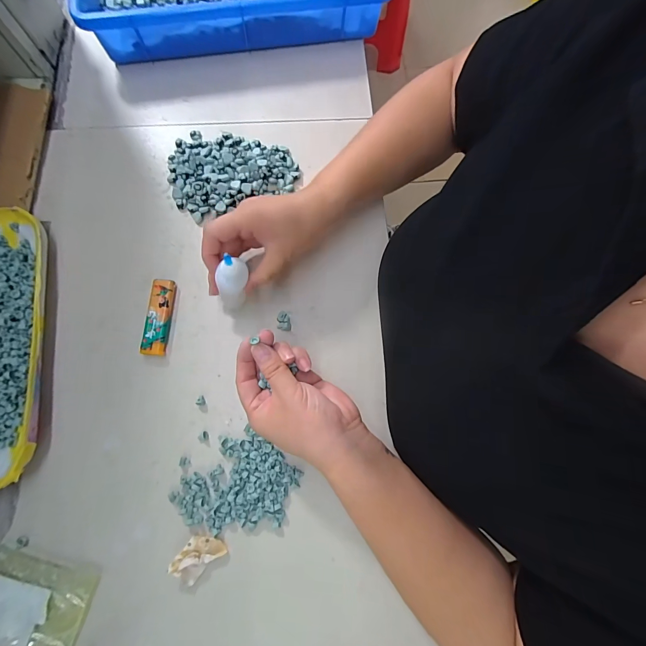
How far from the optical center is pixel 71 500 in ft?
1.017

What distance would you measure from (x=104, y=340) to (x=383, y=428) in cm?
29.6

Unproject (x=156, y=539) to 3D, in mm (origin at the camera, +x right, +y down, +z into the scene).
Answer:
(-152, 198, 302)

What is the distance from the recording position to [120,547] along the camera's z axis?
301 millimetres

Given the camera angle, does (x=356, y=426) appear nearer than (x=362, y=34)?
Yes

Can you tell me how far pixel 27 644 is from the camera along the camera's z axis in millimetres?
277

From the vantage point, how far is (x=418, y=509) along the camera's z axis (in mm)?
264

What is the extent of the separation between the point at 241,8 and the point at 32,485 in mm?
546

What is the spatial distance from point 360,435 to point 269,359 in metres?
0.097

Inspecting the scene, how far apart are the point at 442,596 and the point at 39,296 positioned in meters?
0.437

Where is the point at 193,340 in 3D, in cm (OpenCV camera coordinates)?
(-13.5, 1.9, 34.7)

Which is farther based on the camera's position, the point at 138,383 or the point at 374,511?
the point at 138,383

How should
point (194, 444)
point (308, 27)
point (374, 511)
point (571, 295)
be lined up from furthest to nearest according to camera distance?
point (308, 27)
point (194, 444)
point (374, 511)
point (571, 295)

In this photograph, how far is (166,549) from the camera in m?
0.300

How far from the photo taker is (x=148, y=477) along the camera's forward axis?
0.316 m

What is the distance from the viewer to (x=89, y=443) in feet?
1.057

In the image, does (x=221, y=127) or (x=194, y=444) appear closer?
(x=194, y=444)

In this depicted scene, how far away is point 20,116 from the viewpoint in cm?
38.3

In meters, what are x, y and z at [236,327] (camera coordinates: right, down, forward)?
(-0.092, 0.005, 0.352)

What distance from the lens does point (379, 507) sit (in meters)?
0.250

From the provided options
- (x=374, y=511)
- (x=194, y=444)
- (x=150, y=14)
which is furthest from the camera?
(x=150, y=14)

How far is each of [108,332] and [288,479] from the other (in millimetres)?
237

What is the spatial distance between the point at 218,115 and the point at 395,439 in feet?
1.406
